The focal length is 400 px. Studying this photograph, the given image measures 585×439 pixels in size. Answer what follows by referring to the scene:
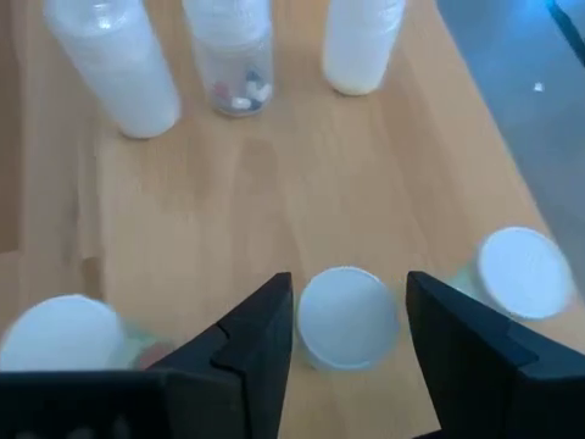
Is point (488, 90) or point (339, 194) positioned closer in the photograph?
point (339, 194)

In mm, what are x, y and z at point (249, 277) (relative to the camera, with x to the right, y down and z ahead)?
(-18, 24, 167)

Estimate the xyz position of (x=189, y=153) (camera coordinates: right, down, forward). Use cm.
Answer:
(-4.8, -3.1, 18.9)

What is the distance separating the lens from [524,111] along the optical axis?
4.771 feet

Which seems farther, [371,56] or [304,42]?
[304,42]

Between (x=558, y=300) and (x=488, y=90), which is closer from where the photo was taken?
(x=558, y=300)

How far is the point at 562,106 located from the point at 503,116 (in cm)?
26.2

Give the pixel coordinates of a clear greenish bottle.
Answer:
(345,320)

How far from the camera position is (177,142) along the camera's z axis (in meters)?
0.191

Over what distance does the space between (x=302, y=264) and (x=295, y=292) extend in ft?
0.041

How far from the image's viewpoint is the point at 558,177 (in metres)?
1.343

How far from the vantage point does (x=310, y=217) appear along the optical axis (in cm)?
17.8

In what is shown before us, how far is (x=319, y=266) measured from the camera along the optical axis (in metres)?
0.169

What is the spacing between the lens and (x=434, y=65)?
0.700ft

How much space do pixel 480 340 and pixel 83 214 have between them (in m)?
0.341

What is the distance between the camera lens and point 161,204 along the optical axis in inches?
7.03

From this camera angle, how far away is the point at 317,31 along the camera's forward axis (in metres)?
0.221

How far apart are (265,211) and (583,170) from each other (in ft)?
5.270
